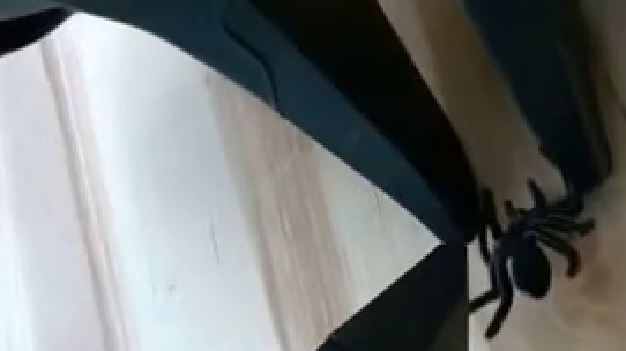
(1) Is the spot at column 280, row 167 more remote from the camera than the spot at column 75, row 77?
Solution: nope
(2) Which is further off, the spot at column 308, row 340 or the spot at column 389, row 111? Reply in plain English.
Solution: That would be the spot at column 308, row 340.
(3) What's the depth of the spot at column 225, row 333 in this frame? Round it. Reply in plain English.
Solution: Roughly 7 inches from the viewpoint.
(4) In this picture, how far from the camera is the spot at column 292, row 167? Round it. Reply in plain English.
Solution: Around 6 inches.
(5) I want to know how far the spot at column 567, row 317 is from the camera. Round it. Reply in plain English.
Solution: Its depth is about 4 inches.
